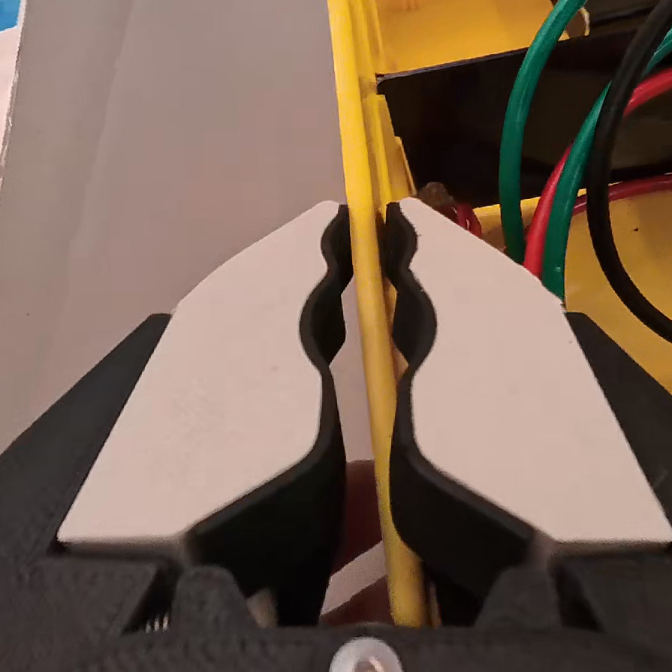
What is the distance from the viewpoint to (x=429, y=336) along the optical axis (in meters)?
0.092

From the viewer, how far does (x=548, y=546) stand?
0.065 metres

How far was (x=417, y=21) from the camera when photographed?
0.894 ft

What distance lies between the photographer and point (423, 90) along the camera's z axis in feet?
0.540

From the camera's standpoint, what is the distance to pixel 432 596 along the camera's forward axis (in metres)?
0.116

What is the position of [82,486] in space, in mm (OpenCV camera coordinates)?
(-28, 16, 73)

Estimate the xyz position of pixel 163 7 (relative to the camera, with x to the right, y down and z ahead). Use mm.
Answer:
(-97, -190, 331)

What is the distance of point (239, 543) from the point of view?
70mm

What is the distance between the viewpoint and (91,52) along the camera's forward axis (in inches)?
15.69

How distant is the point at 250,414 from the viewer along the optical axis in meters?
0.079

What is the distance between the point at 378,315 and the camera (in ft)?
0.401
